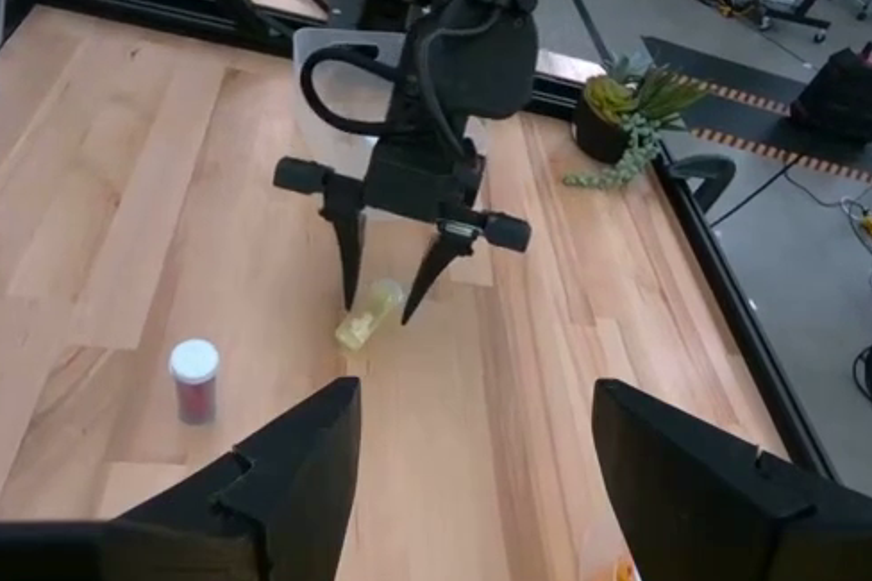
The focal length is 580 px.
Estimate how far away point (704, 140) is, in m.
2.685
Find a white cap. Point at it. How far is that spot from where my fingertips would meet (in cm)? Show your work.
Where the fingertips would meet: pixel (486, 399), depth ≈ 10.9 cm
White cap: pixel (193, 362), depth ≈ 33.0 cm
Forward = object depth - fingertip depth = 33.0 - 10.9 = 22.1 cm
Right of the fingertips ≈ -14.5 cm
Down from the fingertips ≈ 1.7 cm
Distance = sqrt(forward^2 + right^2 + down^2) = sqrt(22.1^2 + (-14.5)^2 + 1.7^2) = 26.5 cm
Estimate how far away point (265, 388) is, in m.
0.400
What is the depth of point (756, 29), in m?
3.922
